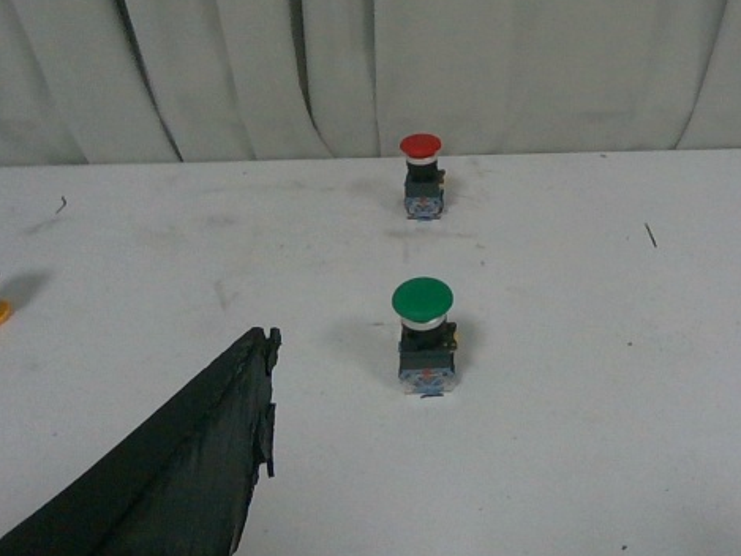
The alignment correction needed for the green button located at (x=424, y=340) in the gripper frame is 0.03 m to the left and 0.21 m down.
By my estimate, the green button located at (x=424, y=340) is 0.39 m from the camera.
